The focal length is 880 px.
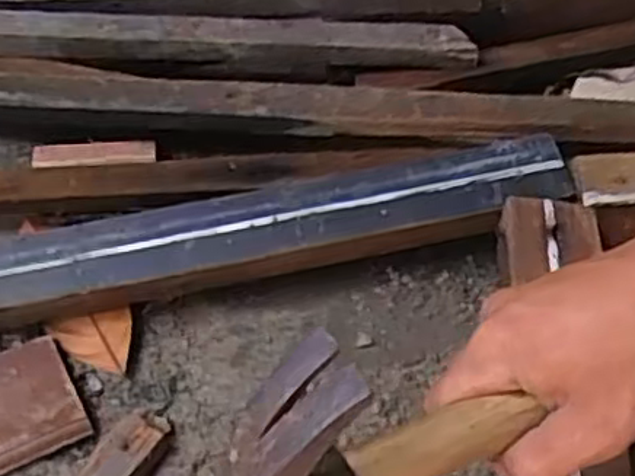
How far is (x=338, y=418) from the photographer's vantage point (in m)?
0.29

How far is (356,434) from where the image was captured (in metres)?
0.59

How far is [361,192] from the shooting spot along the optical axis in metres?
0.63

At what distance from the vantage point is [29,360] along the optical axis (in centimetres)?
60.7

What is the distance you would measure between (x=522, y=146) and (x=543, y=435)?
33.6cm

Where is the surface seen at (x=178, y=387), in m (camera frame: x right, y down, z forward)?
(-0.098, 0.106, 0.615)

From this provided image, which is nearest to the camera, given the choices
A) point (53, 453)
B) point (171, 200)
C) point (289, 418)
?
point (289, 418)

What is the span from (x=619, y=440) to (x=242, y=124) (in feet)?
1.40

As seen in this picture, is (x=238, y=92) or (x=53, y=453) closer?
(x=53, y=453)

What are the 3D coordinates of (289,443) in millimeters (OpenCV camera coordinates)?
(-9, 69, 291)

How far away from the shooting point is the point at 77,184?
2.089 feet

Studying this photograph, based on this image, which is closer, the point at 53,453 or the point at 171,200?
the point at 53,453

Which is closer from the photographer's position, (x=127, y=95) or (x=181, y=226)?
(x=181, y=226)

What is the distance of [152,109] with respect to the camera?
0.68m

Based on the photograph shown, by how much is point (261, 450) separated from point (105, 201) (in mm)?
383

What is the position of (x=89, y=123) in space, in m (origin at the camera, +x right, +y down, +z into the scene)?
(-0.182, -0.092, 0.709)

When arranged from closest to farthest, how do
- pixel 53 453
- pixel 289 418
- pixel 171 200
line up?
pixel 289 418 < pixel 53 453 < pixel 171 200

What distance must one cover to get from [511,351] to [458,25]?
0.48 meters

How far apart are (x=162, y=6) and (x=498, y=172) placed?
32.2 centimetres

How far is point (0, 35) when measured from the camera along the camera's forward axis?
0.72 meters

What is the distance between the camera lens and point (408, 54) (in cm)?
75.1

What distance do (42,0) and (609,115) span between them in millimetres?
472

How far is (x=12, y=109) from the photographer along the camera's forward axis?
0.70 metres
